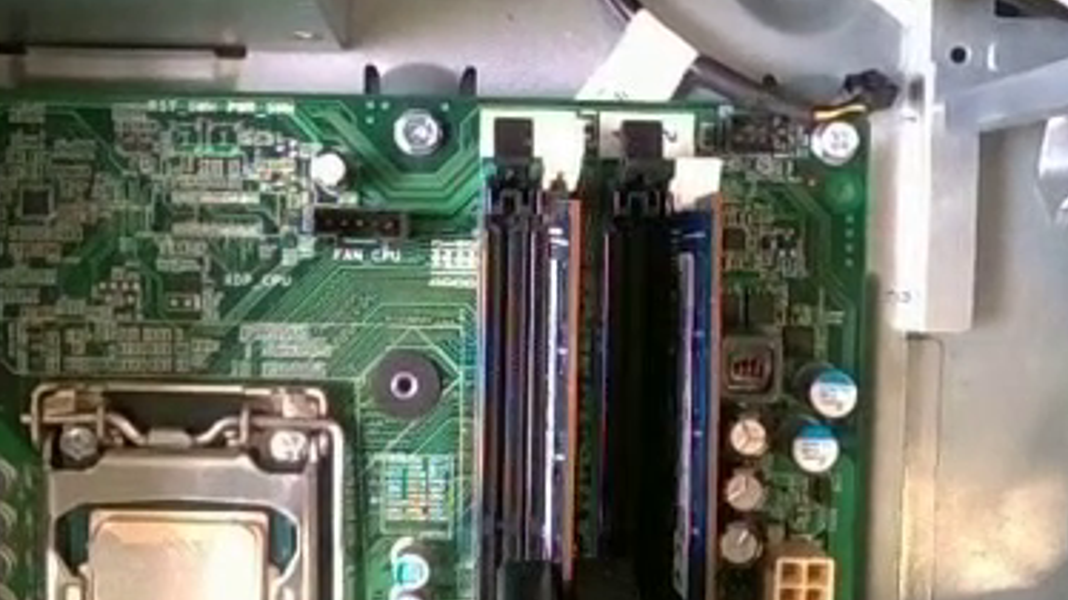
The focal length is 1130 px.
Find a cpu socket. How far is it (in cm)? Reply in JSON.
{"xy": [195, 527], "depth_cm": 19.2}
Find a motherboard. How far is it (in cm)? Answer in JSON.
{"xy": [9, 427], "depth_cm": 19.4}
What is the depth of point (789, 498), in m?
0.194
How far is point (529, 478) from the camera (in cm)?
18.2
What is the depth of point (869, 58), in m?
0.207
